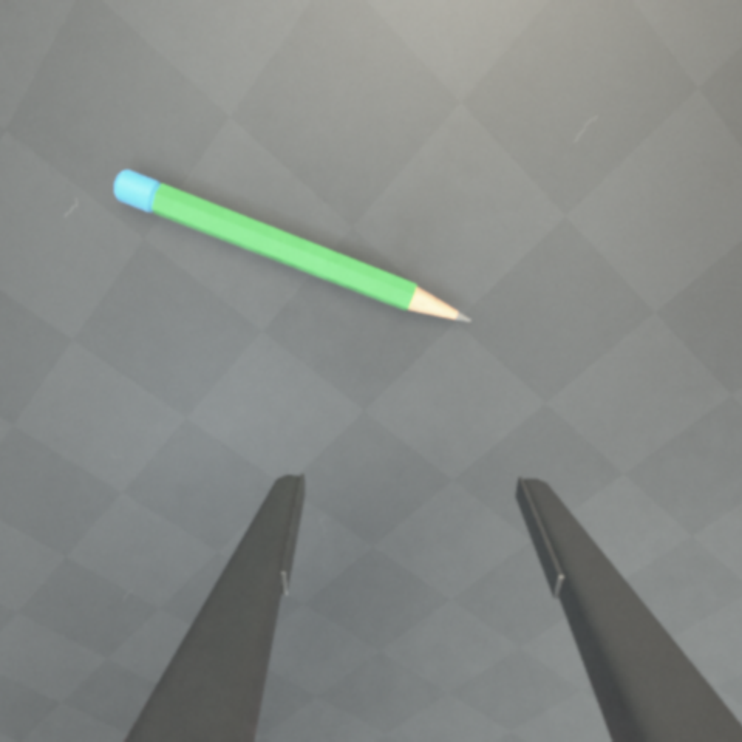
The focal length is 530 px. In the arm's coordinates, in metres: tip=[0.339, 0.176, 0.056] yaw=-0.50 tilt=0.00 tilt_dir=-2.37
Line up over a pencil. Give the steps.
Pencil: at (275, 245)
Spot straight below the gripper: (400, 383)
Error right in the picture ≈ -0.033 m
Error up in the picture ≈ 0.041 m
Picture right, in the arm's axes = (cos(yaw), sin(yaw)) = (cos(-0.50), sin(-0.50)) = (0.878, -0.479)
Picture up, in the arm's axes = (-sin(yaw), cos(yaw)) = (0.479, 0.878)
Move = error right × picture right + error up × picture up = -0.033 × (0.878, -0.479) + 0.041 × (0.479, 0.878) = (-0.009, 0.052) m
Goal = tip + move = (0.339, 0.176) + (-0.009, 0.052) = (0.330, 0.228) m
Length of the move = √((-0.009)² + 0.052²) = 0.053 m
Lined up to begin with (within 0.02 m)? 0.053 ≥ 0.02, so no
